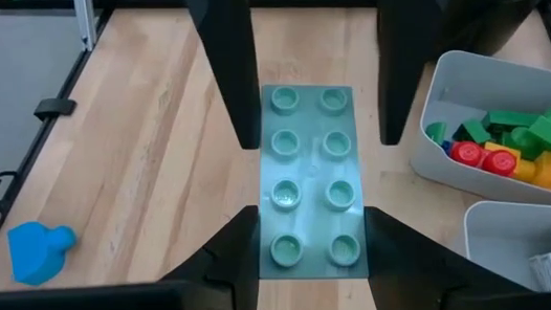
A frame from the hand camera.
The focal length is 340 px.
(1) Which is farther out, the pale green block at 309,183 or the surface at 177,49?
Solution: surface at 177,49
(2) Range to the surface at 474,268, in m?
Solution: 0.063
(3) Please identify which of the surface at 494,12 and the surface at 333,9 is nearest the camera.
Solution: surface at 494,12
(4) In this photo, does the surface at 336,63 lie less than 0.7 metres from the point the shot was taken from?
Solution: Yes.
